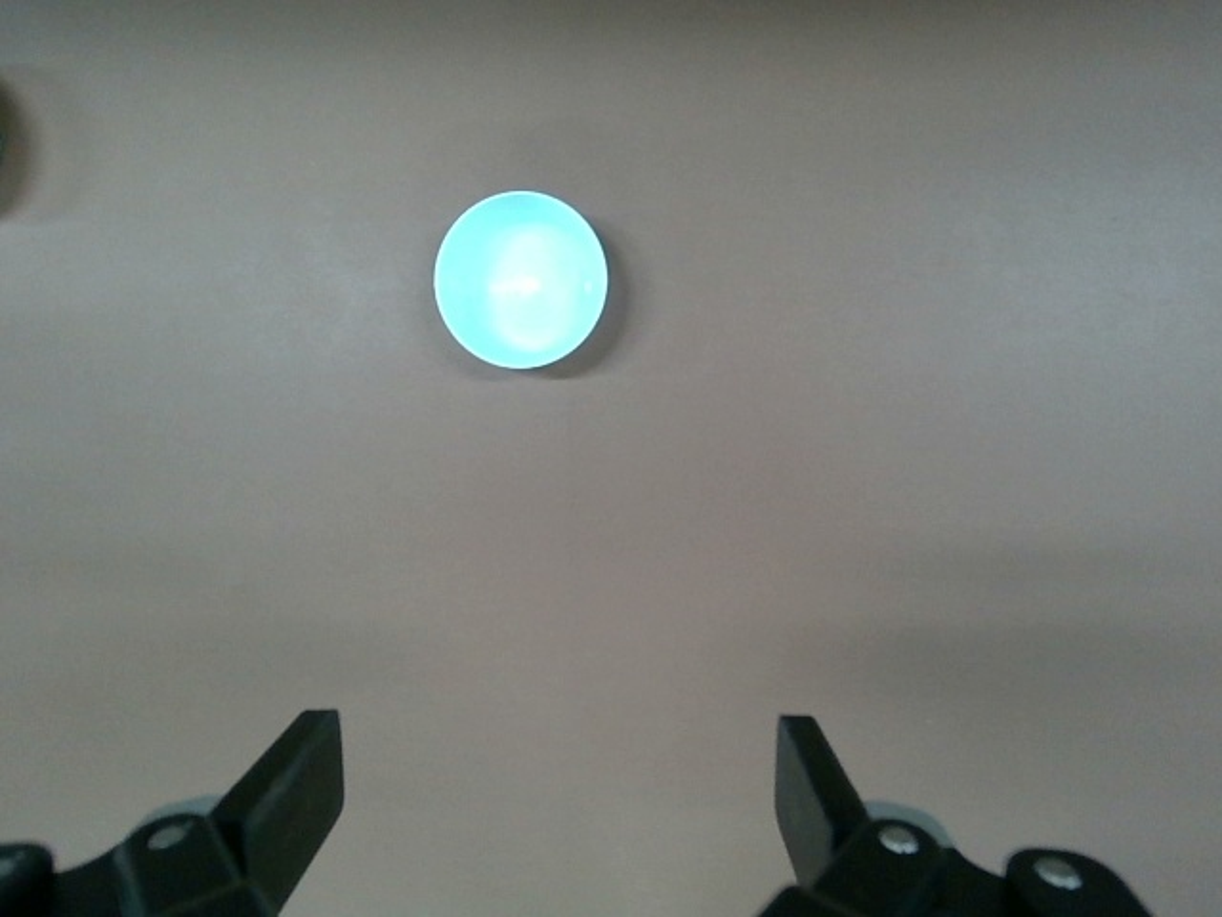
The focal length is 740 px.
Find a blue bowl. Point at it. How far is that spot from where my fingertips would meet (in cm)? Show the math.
Where the fingertips would meet: at (567, 730), depth ≈ 16.4 cm
Blue bowl: at (520, 277), depth ≈ 54.6 cm
Ahead = object depth - fingertip depth = 54.6 - 16.4 = 38.2 cm
Right of the fingertips ≈ -6.0 cm
Down from the fingertips ≈ -19.5 cm
Total distance = sqrt(ahead^2 + right^2 + down^2) = sqrt(38.2^2 + (-6.0)^2 + (-19.5)^2) = 43.3 cm
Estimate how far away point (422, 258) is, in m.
0.557
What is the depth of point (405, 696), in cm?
59.2
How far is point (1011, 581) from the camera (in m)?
0.541
